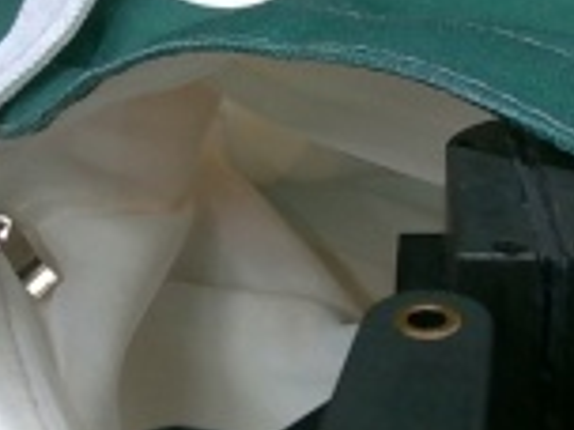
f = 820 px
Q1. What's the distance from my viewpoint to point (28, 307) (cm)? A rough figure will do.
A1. 24

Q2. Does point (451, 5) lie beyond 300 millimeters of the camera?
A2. Nope

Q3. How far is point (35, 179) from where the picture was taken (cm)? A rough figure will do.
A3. 24

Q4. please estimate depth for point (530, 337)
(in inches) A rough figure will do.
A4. 3

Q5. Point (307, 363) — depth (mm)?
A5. 270

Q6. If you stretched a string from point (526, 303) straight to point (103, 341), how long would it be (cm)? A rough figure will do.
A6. 18

